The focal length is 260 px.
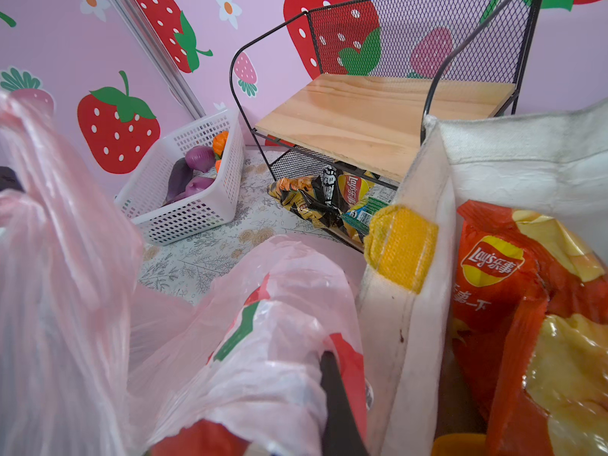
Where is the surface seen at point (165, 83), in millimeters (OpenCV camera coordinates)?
(-372, -368, 711)

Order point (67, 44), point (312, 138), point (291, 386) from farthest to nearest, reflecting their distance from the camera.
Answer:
point (67, 44) > point (312, 138) > point (291, 386)

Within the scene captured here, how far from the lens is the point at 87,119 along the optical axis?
0.604 metres

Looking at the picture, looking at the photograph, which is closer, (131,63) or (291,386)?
(291,386)

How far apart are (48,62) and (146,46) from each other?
20.1 cm

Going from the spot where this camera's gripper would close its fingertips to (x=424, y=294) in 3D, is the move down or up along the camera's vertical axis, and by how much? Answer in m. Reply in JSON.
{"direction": "up", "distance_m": 0.018}

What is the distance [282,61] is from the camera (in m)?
0.521

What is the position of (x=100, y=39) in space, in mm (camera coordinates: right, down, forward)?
(-453, -396, 595)

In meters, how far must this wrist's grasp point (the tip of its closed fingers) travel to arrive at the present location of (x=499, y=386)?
0.104

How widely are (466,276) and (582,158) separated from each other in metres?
0.086

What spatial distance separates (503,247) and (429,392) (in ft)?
0.311

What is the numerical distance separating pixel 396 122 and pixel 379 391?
0.774ft

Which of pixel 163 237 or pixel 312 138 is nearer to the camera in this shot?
pixel 312 138

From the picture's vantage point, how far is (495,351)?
178mm

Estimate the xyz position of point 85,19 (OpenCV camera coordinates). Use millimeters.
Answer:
(-466, -420, 571)

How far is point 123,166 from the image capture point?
0.673 m

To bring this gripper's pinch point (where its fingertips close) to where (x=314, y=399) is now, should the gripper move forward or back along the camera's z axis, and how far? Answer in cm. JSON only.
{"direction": "back", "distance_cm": 2.5}

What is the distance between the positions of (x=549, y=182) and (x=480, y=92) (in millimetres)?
146

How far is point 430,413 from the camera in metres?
0.115

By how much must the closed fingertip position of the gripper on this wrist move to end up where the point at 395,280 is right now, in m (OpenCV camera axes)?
(0.037, -0.026, 0.020)

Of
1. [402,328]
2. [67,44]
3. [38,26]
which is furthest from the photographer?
[67,44]

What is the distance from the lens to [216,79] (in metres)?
0.656

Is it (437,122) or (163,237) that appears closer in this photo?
(437,122)

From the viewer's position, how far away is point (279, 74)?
21.52 inches

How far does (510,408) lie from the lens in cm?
11.9

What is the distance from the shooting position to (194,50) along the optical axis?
2.050 feet

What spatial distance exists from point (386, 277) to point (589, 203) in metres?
0.137
